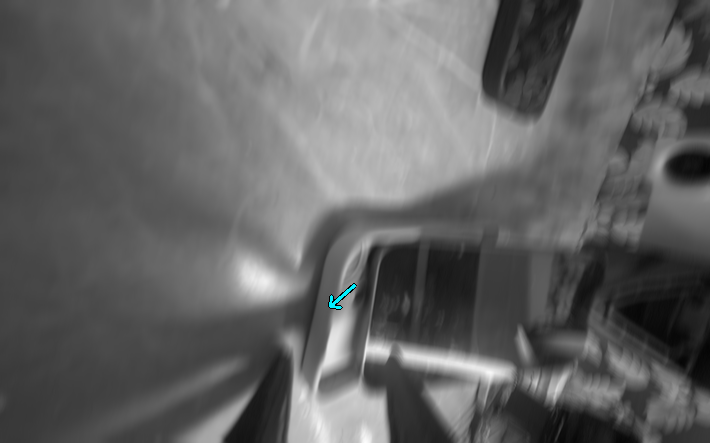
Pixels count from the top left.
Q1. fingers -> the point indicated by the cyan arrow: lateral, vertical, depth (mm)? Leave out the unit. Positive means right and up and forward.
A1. -3, 19, 10

